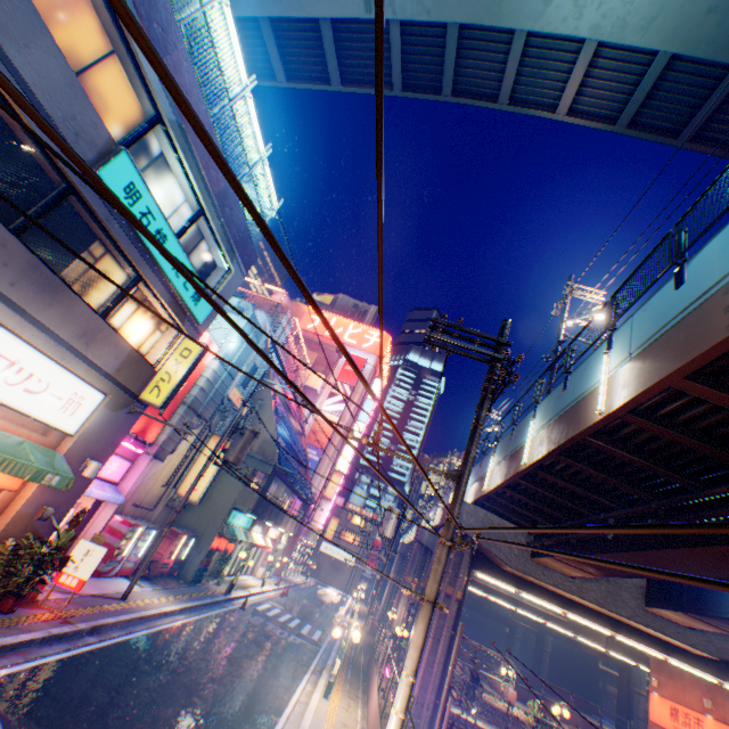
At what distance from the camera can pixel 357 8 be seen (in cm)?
1534

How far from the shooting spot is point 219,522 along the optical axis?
20.8 m

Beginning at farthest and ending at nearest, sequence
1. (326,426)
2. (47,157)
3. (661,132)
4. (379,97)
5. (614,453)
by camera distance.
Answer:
(326,426)
(661,132)
(614,453)
(47,157)
(379,97)

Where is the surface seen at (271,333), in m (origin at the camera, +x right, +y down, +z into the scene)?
(-7.49, -2.53, 29.42)

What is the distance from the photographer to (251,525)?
25.2 meters

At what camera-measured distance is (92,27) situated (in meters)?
7.59

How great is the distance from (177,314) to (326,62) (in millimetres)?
16444

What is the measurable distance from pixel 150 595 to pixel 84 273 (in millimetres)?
12827

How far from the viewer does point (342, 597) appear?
48.8m

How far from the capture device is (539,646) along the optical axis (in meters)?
67.5

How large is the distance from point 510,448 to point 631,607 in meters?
10.6

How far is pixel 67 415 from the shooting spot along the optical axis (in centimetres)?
947

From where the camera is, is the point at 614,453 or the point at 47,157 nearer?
the point at 47,157

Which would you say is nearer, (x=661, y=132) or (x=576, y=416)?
(x=576, y=416)

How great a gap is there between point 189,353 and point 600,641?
37.7m

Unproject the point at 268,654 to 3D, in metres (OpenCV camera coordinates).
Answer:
(-3.94, 11.87, 14.93)

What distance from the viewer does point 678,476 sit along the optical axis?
9.41m

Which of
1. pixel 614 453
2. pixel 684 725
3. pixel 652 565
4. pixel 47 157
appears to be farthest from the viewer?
pixel 684 725

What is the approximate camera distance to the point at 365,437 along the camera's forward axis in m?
6.79

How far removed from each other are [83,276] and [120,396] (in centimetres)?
354

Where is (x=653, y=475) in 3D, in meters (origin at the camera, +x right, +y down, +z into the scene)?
(8.32, 3.20, 10.50)

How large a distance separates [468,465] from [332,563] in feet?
206
